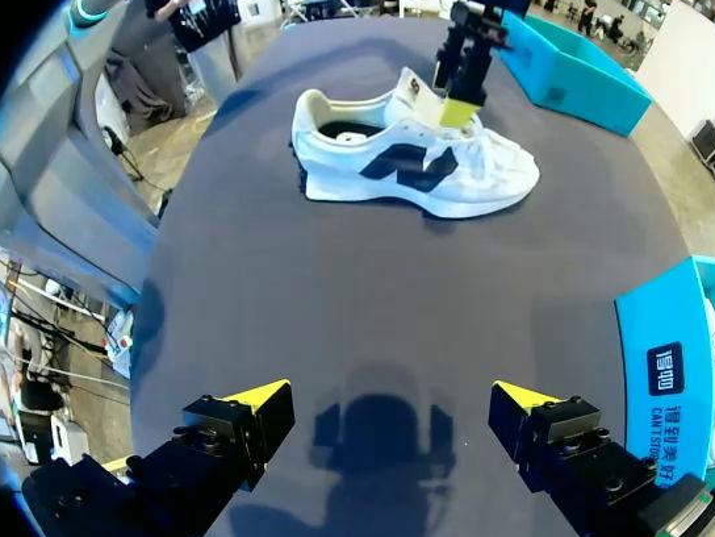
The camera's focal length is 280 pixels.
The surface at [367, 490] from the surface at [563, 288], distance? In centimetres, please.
30.5

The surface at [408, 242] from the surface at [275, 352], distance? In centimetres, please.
18.0

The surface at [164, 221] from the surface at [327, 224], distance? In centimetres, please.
27.1

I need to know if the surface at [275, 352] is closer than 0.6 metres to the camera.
yep

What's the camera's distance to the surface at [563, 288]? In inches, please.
10.0

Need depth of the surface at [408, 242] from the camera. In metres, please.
0.295

